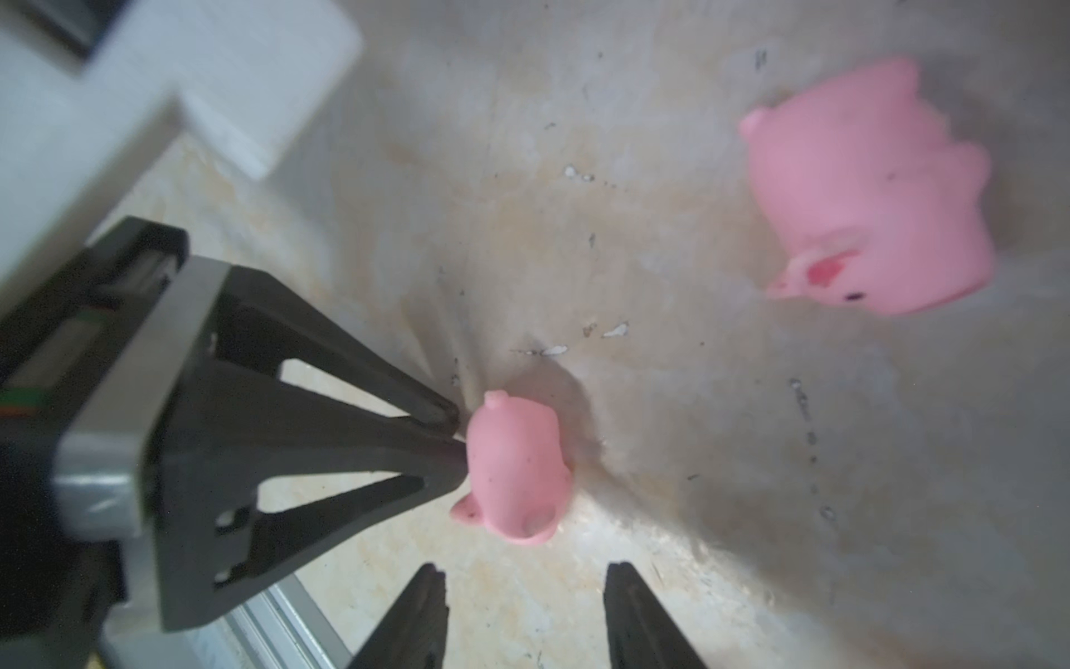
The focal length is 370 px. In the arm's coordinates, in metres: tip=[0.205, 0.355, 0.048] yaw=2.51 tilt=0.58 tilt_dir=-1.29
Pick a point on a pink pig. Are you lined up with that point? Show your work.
Pink pig: pixel (521, 477)
Where the gripper would land: (592, 502)
Error right in the image ≈ -0.014 m
Error up in the image ≈ 0.014 m
Image right, in the arm's axes = (cos(yaw), sin(yaw)) = (cos(2.51), sin(2.51)) = (-0.807, 0.590)
Image up, in the arm's axes = (-sin(yaw), cos(yaw)) = (-0.590, -0.807)
Move = error right × image right + error up × image up = -0.014 × (-0.807, 0.590) + 0.014 × (-0.590, -0.807) = (0.003, -0.020) m
Goal = tip + move = (0.205, 0.355) + (0.003, -0.020) = (0.208, 0.335) m
Distance to move = √(0.003² + (-0.020)²) = 0.02022 m
Lined up (within 0.02 m)? 0.02022 ≥ 0.02, so no
